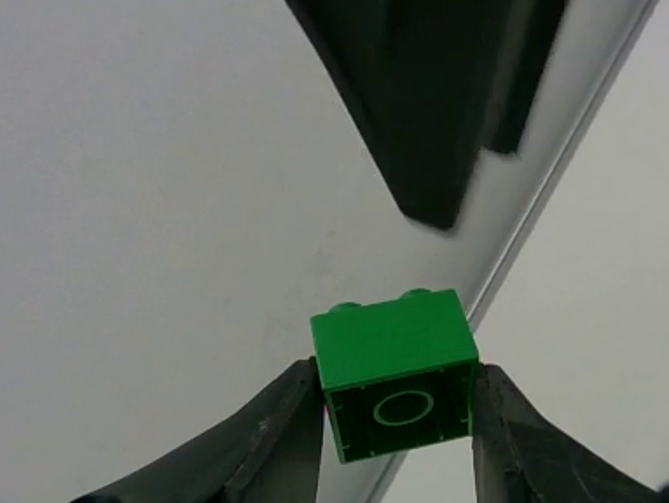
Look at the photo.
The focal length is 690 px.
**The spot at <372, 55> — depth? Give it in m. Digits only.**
0.131

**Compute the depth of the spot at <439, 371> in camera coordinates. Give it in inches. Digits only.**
5.3

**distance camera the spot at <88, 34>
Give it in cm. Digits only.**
50.9

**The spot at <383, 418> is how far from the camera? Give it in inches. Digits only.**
5.5

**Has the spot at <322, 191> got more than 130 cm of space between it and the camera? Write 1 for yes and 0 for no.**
0

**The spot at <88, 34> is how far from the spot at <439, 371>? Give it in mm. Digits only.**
455

